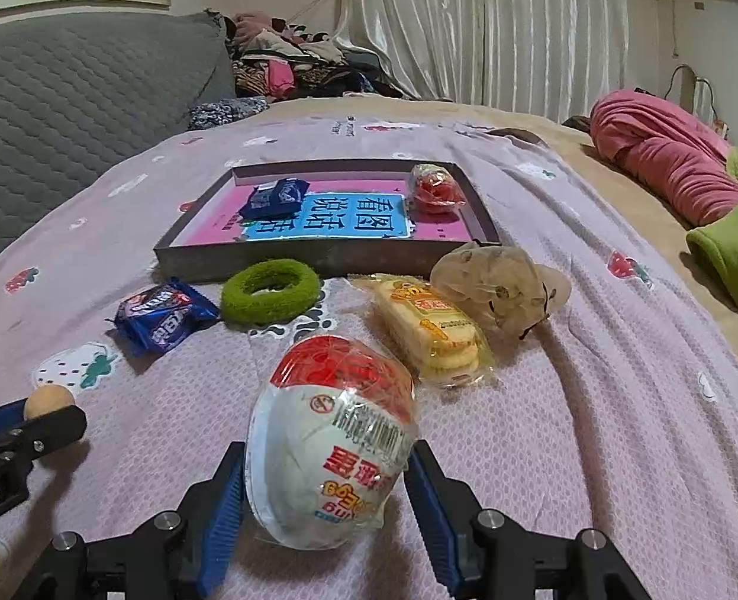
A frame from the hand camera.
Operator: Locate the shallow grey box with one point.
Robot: (191, 258)
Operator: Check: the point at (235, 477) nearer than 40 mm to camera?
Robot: No
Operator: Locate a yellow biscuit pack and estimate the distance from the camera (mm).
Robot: (428, 326), 184 mm
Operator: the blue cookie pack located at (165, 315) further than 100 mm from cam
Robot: Yes
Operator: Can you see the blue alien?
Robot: No
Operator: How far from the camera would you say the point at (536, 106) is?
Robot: 2297 mm
